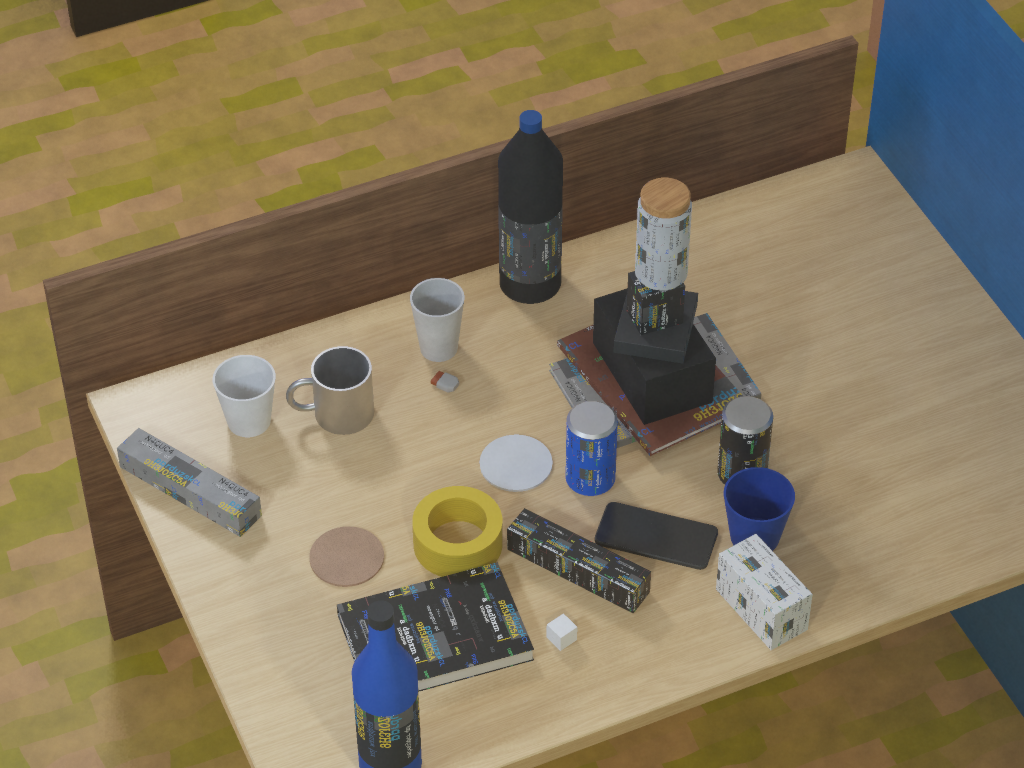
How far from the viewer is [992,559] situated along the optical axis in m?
3.379

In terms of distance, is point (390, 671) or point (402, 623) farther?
point (402, 623)

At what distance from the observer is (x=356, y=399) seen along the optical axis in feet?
11.423

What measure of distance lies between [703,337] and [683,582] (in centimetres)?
42.1

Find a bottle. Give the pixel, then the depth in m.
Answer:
(386, 697), 3.007 m

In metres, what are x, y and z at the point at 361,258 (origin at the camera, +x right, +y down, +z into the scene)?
(-0.216, -0.180, 3.760)

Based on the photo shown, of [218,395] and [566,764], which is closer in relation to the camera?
[218,395]

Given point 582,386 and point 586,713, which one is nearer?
point 586,713

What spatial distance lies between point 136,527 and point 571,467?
847 mm

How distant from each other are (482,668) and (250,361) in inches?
21.95

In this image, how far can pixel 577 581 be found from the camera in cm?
334.6

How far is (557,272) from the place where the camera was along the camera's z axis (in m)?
3.674

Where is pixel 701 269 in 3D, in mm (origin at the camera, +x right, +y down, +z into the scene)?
(270, -163, 3734)

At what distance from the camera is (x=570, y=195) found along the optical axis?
3.853 metres

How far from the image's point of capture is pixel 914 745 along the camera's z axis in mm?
3992

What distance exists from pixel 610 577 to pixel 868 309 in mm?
635

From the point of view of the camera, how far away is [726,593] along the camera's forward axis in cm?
332.4

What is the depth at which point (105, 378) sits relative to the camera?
3.712 metres
